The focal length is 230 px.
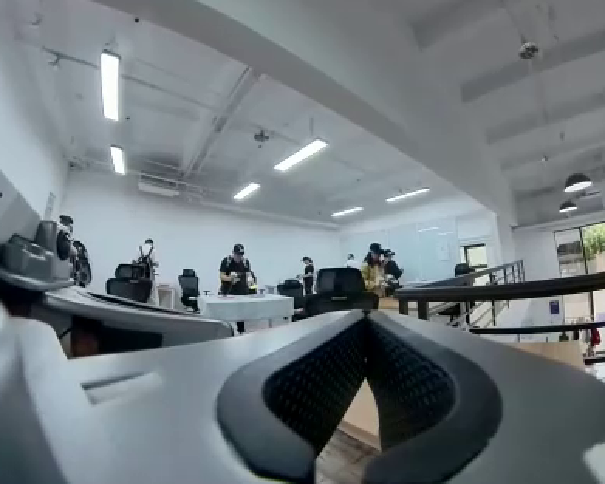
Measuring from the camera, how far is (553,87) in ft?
5.920

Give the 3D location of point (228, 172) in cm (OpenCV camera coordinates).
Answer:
(-200.1, -176.2, 613.2)

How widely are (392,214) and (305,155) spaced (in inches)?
150.63

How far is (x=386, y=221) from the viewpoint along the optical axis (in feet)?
21.039

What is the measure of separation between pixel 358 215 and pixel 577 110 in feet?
20.308

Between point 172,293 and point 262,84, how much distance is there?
16.768 ft

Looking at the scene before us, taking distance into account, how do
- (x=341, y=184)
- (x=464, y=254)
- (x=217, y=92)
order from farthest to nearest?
1. (x=341, y=184)
2. (x=464, y=254)
3. (x=217, y=92)

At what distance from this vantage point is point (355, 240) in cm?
683.0

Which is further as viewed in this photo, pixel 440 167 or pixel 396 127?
pixel 440 167

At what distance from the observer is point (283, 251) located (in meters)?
7.338

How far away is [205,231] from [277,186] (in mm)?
2367

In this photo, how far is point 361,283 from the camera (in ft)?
5.274

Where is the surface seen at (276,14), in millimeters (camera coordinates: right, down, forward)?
(-230, -1198, 953)

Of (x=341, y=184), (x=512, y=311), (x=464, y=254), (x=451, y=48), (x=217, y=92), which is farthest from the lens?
(x=341, y=184)

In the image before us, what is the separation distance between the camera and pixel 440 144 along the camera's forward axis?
6.516 ft

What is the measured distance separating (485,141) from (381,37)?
3.654 metres

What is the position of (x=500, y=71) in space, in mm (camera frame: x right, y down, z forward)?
(2788, -2494, 2050)

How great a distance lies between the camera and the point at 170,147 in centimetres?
466.4

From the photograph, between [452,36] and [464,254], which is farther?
[464,254]

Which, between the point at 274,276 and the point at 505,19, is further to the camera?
the point at 274,276

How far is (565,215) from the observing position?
3756 millimetres

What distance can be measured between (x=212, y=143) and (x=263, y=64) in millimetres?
3819

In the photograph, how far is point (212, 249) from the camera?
658.1 centimetres
